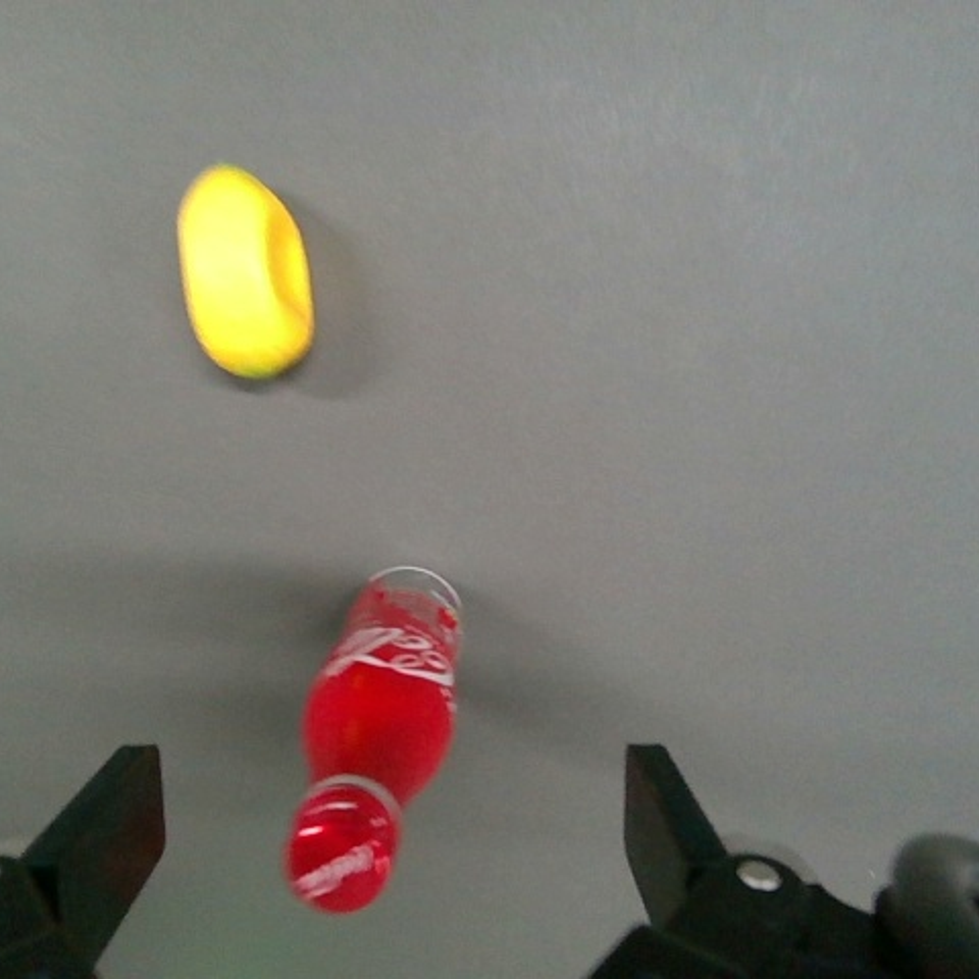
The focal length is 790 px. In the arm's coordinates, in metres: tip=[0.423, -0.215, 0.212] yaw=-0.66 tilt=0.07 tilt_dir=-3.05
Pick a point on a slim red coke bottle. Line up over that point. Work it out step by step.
Slim red coke bottle: pixel (380, 704)
Where the gripper would land: (436, 527)
Error right in the picture ≈ -0.011 m
Error up in the picture ≈ -0.026 m
Picture right, in the arm's axes = (cos(yaw), sin(yaw)) = (cos(-0.66), sin(-0.66)) = (0.790, -0.613)
Picture up, in the arm's axes = (-sin(yaw), cos(yaw)) = (0.613, 0.790)
Move = error right · picture right + error up · picture up = -0.011 · (0.790, -0.613) + (-0.026) · (0.613, 0.790) = (-0.025, -0.014) m
New position = tip + move = (0.423, -0.215) + (-0.025, -0.014) = (0.398, -0.229) m
Distance to move = √((-0.025)² + (-0.014)²) = 0.029 m
Lined up before moving (within 0.02 m)? 0.029 ≥ 0.02, so no
